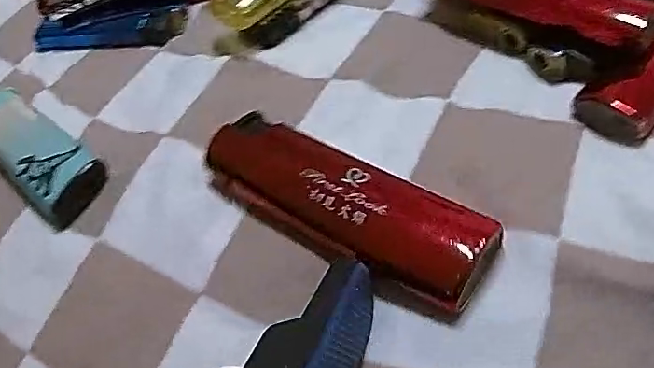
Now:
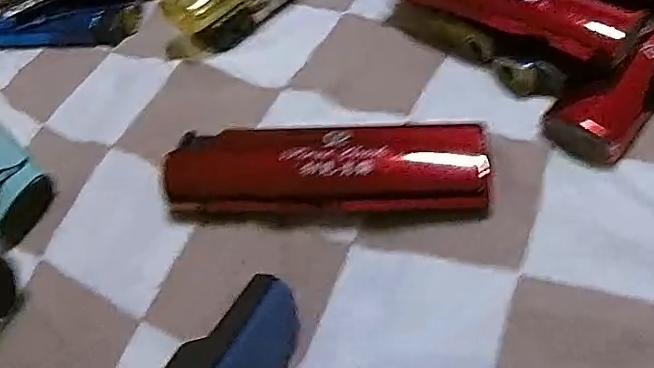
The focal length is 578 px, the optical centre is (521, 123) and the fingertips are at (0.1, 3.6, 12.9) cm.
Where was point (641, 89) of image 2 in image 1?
out of view
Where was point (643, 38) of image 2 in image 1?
out of view
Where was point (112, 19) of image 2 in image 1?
[159, 20]
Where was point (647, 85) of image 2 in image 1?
out of view
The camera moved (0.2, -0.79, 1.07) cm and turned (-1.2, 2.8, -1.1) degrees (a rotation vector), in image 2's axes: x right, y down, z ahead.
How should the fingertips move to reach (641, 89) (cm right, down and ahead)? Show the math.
Same point in image 1: out of view, so can't triangulate
Depth by eye ≈ 14.9 cm
Right of the camera = (x − centre x) × depth / focal length = (641 − 521) × 14.9 / 578 = 3.1 cm
Down from the camera = (y − centre y) × depth / focal length = (89 − 123) × 14.9 / 578 = -0.9 cm
Offset = (right, down, depth) − fingertips = (3.1, -0.9, 14.9) − (0.1, 3.6, 12.9) = (3.0, -4.5, 2.0) cm
If I closed now, would that point be between the fingertips? no
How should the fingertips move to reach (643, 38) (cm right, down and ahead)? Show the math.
Same point in image 1: out of view, so can't triangulate
Depth by eye ≈ 16.0 cm
Right of the camera = (x − centre x) × depth / focal length = (643 − 521) × 16.0 / 578 = 3.4 cm
Down from the camera = (y − centre y) × depth / focal length = (38 − 123) × 16.0 / 578 = -2.4 cm
Offset = (right, down, depth) − fingertips = (3.4, -2.4, 16.0) − (0.1, 3.6, 12.9) = (3.3, -6.0, 3.1) cm
If I closed now, would that point be between the fingertips? no
